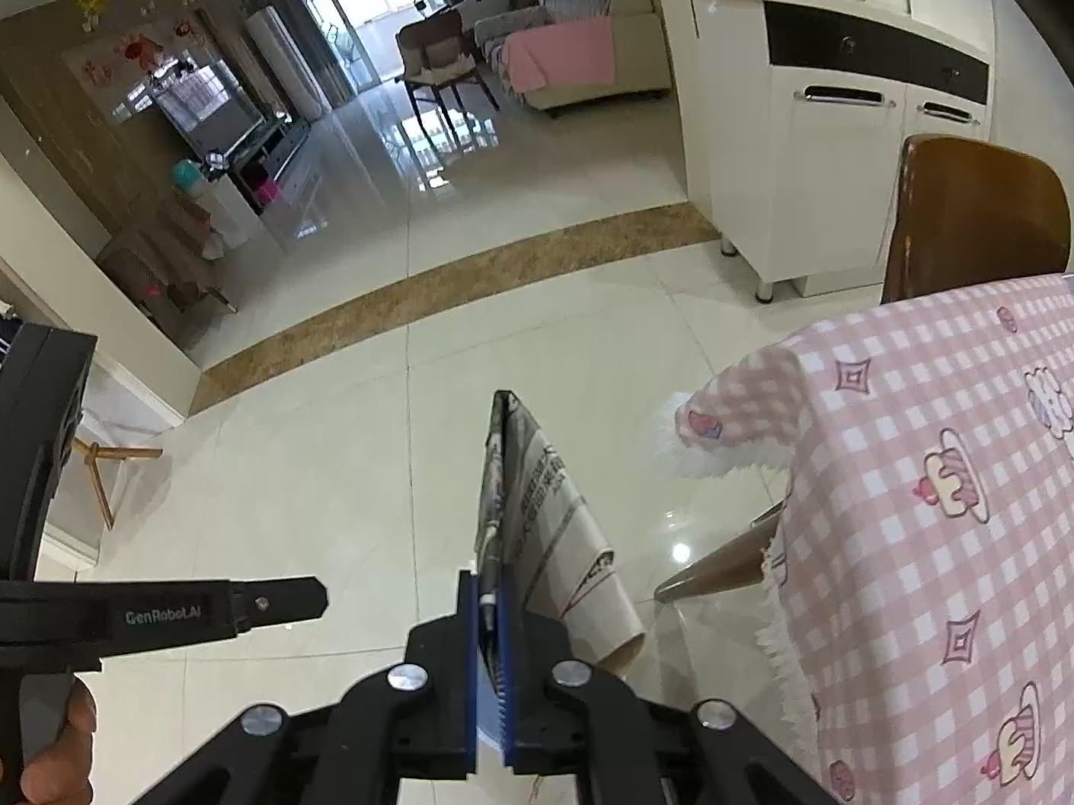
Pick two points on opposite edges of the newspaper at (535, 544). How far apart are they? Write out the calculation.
Real size: about 3.3 cm
Opposite edges: (479, 575), (591, 514)
Size in the image = sqrt((591 - 479)^2 + (575 - 514)^2) = 128 px
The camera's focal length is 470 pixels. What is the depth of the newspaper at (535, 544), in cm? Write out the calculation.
Distance from the camera = focal length * real size / size in the image = 470 * 3.3 / 128 = 12.1 cm
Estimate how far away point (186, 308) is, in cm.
227.0
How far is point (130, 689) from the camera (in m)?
1.11
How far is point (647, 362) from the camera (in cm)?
110.2
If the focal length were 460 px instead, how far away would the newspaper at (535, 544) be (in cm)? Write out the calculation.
Distance from the camera = focal length * real size / size in the image = 460 * 3.3 / 128 = 11.9 cm
